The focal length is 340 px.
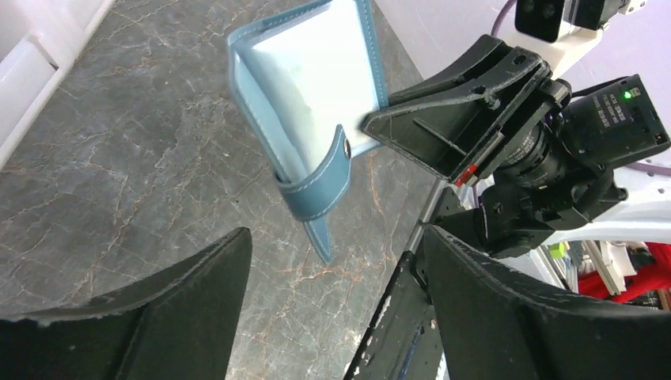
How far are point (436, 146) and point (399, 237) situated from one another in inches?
8.61

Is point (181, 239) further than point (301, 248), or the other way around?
point (301, 248)

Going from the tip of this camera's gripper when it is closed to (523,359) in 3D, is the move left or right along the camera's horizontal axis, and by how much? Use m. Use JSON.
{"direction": "right", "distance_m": 0.038}

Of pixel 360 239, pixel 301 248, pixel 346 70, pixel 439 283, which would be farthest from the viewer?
pixel 360 239

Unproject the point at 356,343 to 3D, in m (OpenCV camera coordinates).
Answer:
(0.015, 0.151, 0.338)

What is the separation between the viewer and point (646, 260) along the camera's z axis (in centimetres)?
118.6

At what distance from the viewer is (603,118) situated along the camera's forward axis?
0.852 ft

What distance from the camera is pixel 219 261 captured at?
0.351 ft

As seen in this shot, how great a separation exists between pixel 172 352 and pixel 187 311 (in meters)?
0.010

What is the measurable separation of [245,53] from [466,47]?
0.585 metres

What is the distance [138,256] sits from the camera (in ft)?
0.756

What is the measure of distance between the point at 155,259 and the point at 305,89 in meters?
0.160

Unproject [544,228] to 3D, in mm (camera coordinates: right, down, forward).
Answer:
(228, 42, 382)

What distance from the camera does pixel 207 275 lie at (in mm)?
98

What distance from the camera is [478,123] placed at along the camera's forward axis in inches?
9.42

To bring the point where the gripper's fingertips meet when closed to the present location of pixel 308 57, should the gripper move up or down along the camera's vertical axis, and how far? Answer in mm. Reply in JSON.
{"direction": "up", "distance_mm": 86}

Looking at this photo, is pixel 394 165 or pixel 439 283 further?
pixel 394 165

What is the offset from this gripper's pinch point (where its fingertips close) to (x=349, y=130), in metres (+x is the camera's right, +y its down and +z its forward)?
(0.007, -0.057, 0.068)

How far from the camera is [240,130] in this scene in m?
0.321

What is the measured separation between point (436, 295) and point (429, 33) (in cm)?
62.6

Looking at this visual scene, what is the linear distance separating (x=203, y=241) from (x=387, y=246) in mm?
226

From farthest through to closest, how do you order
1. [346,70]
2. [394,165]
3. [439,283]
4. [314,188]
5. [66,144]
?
[394,165] > [66,144] > [346,70] > [314,188] > [439,283]

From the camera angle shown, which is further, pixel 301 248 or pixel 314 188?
pixel 301 248

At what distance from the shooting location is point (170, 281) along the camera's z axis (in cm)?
8.7

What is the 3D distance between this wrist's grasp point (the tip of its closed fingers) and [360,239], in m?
0.244

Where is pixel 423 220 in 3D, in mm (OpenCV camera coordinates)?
(120, 43, 497)

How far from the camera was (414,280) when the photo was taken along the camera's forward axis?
433 mm
